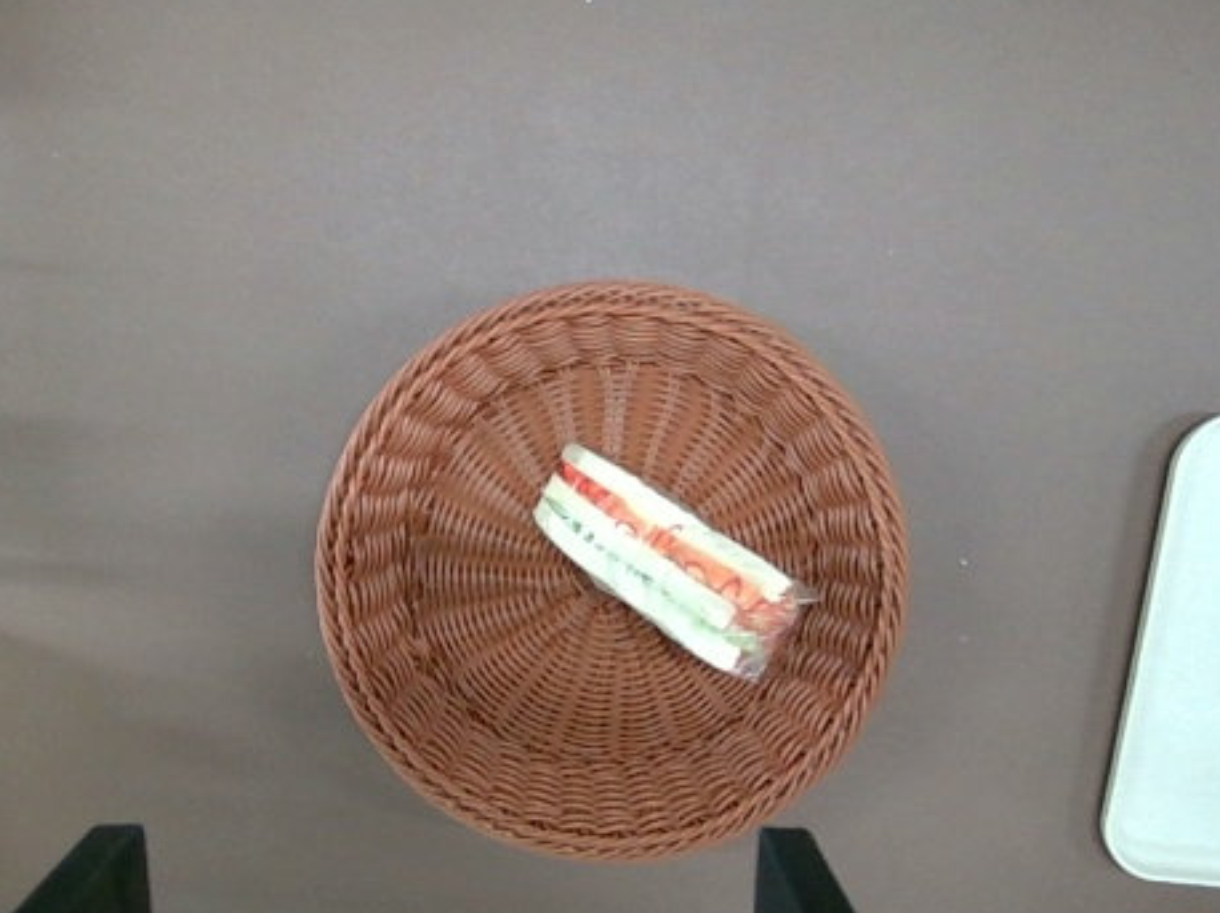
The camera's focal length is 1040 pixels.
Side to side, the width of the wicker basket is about 0.295 m.
